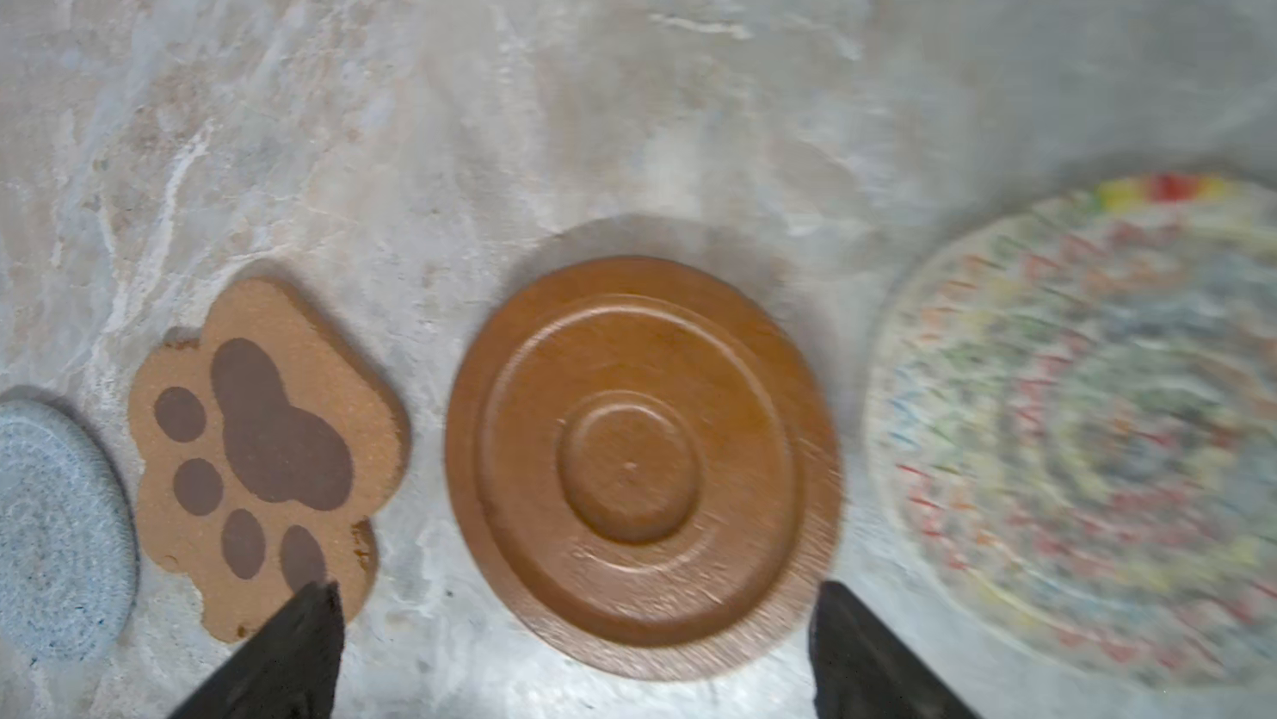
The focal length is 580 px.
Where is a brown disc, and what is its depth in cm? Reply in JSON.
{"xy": [645, 492], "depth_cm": 16.2}
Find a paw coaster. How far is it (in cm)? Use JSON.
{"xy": [267, 424], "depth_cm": 20.3}
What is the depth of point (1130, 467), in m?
0.131
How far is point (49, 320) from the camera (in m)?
0.245
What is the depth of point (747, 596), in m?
0.154
